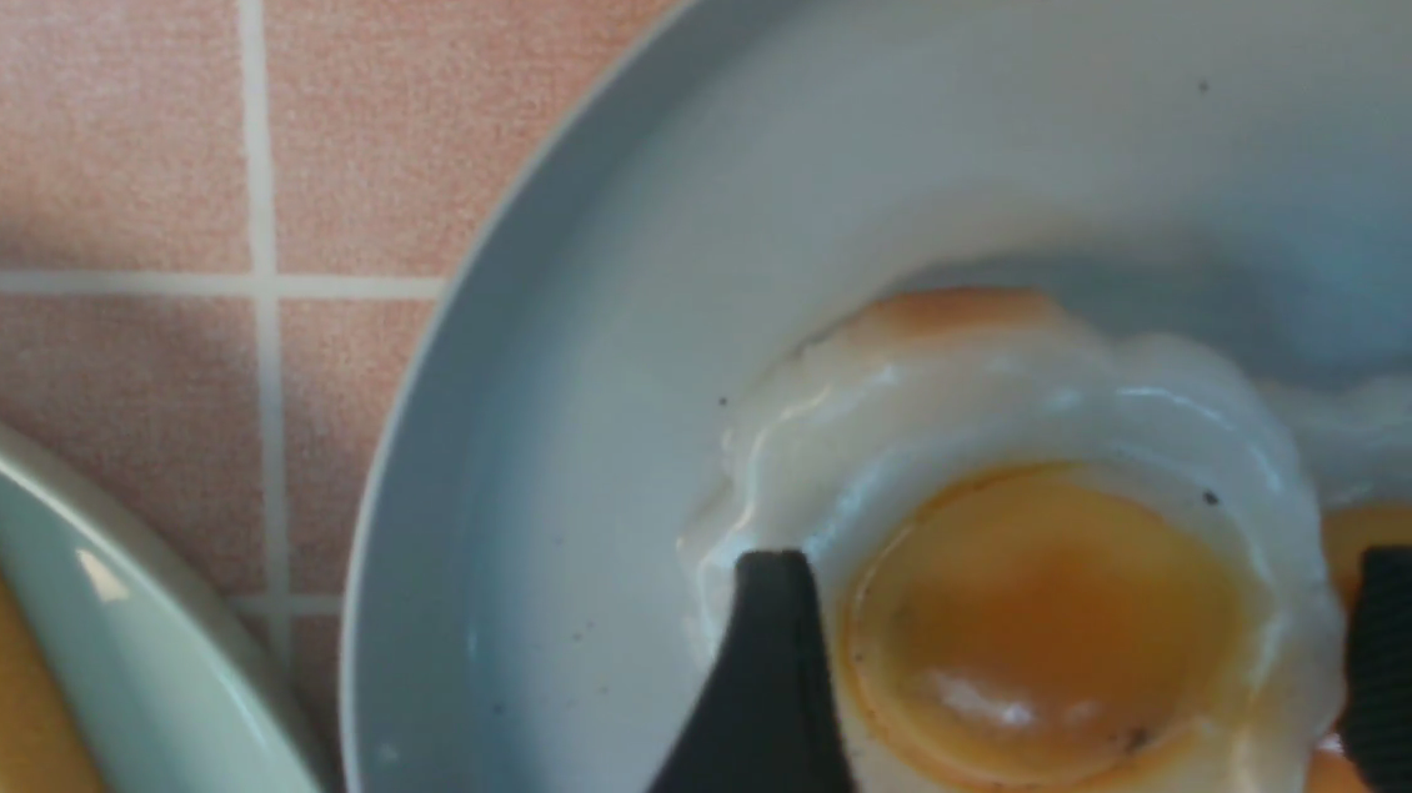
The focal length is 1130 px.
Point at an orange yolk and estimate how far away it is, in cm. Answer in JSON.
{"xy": [1042, 628], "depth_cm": 12.0}
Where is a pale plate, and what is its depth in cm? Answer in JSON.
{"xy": [1065, 91], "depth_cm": 12.4}
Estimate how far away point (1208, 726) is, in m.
0.121
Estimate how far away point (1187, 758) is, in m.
0.122
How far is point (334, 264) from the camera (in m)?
0.134
